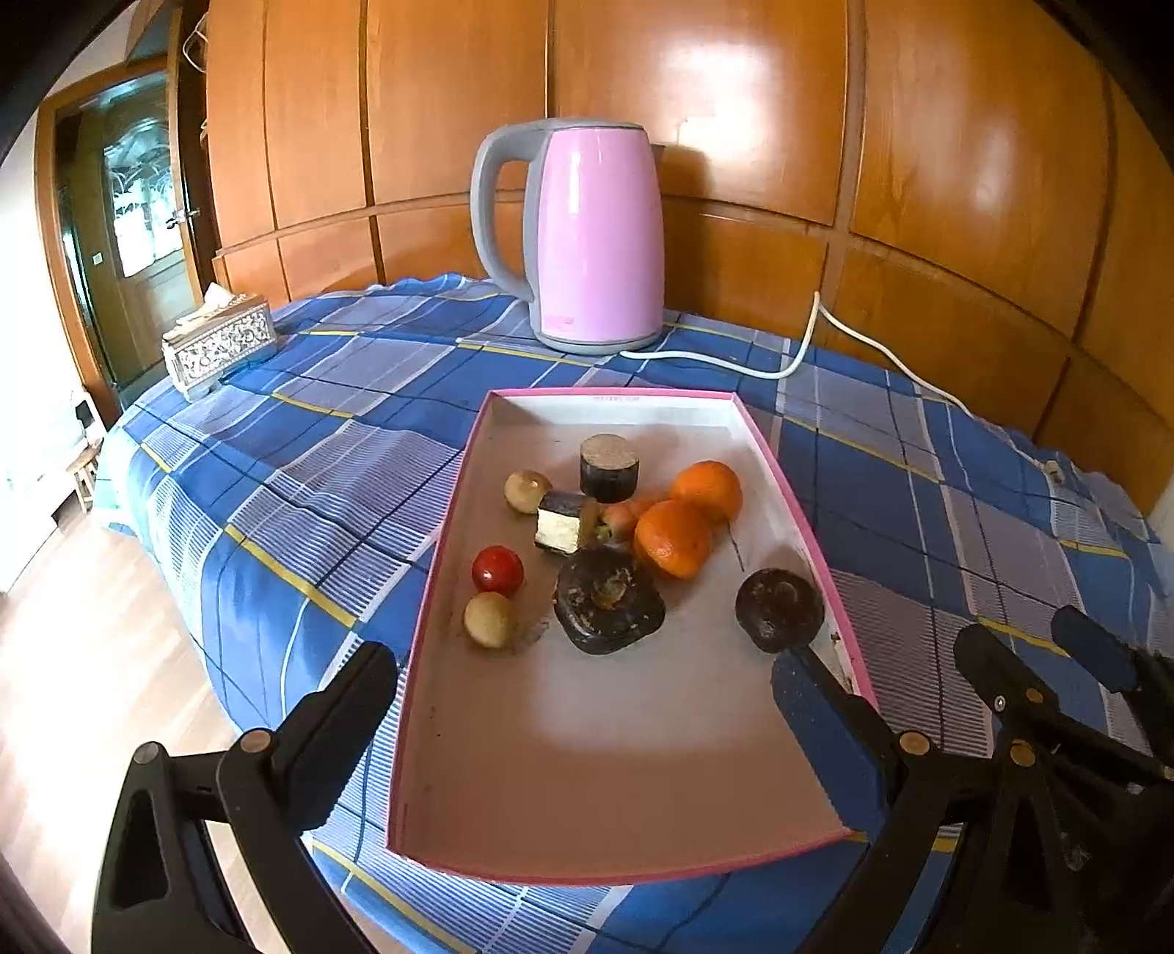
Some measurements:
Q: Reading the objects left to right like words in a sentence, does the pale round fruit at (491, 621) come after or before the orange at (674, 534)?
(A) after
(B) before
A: (B) before
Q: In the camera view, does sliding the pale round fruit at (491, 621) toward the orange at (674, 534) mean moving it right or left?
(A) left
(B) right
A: (B) right
